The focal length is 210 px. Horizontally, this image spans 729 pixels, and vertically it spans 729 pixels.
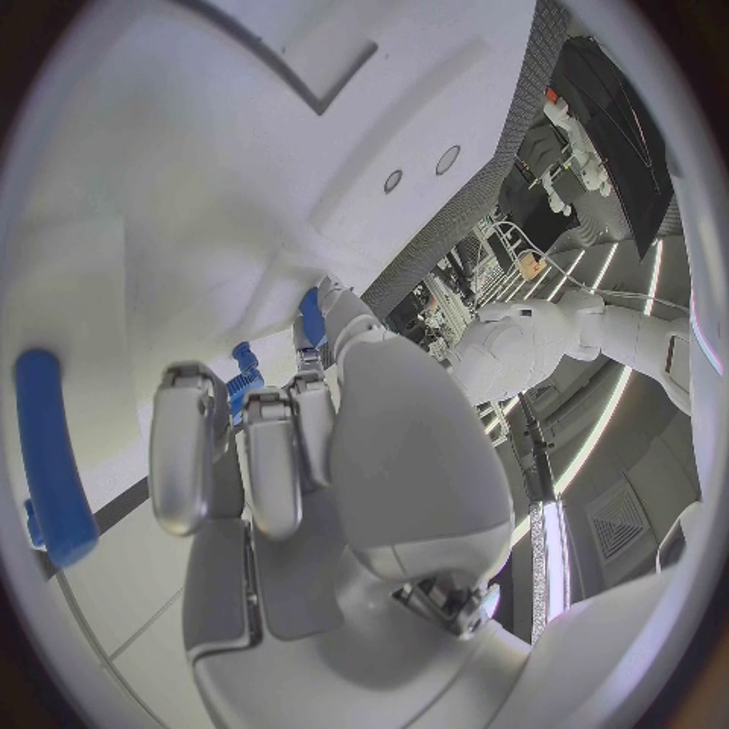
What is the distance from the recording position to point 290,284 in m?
0.120

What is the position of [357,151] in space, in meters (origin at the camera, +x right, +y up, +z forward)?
(0.000, 0.073, 0.069)

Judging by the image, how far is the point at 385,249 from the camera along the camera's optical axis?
0.578 ft

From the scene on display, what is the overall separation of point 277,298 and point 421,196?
121mm

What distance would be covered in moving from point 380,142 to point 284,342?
0.518 feet

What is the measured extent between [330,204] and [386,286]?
269mm

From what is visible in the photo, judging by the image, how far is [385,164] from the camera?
0.082m

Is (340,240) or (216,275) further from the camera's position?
(340,240)

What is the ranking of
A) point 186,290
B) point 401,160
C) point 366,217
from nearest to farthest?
point 186,290 → point 401,160 → point 366,217

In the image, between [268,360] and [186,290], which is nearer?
[186,290]

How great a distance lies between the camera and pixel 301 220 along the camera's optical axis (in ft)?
0.276

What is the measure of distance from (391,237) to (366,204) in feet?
0.219

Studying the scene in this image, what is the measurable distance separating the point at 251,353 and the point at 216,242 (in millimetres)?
83

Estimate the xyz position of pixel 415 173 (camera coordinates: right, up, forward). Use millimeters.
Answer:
(35, 94, 102)

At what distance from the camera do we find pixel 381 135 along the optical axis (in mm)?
67

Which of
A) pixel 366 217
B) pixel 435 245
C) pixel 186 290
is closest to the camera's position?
pixel 186 290

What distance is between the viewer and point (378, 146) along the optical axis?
71mm

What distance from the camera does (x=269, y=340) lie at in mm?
161

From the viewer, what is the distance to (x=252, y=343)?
143 mm

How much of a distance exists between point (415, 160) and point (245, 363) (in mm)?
149

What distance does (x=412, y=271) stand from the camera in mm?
385

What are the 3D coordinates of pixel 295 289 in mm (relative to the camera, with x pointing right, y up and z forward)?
(-41, 40, 128)
